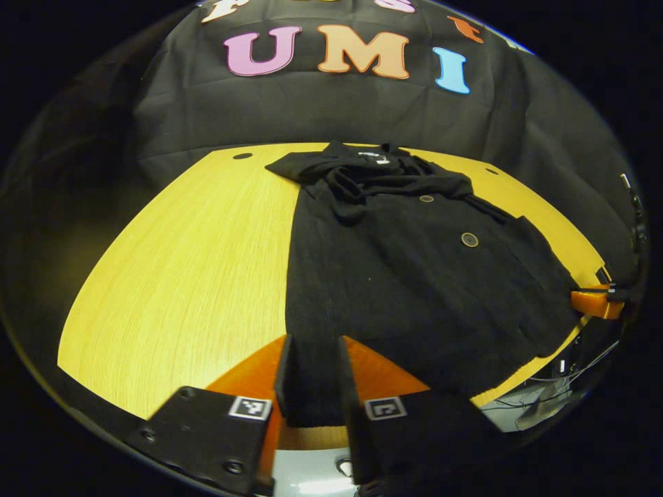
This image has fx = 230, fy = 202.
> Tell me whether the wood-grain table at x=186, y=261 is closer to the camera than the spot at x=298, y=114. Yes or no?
yes
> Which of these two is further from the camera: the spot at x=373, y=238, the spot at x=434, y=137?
spot at x=434, y=137
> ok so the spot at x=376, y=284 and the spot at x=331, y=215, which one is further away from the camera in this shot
spot at x=331, y=215
